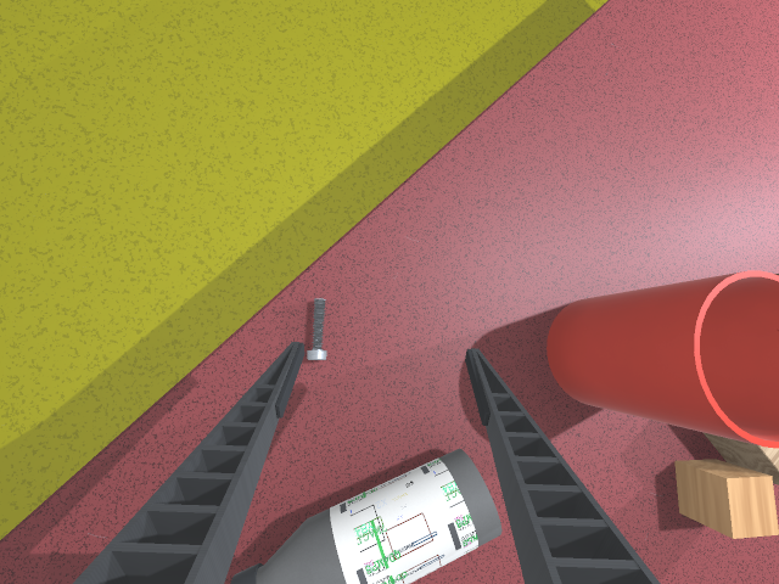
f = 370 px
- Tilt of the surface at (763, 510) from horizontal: 0 degrees
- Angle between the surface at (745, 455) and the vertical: 0 degrees
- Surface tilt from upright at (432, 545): 84 degrees
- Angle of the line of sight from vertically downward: 12 degrees
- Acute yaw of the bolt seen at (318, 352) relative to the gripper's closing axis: 90 degrees
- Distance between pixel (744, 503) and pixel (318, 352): 29.7 centimetres
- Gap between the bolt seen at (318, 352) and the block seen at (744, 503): 27.4 centimetres
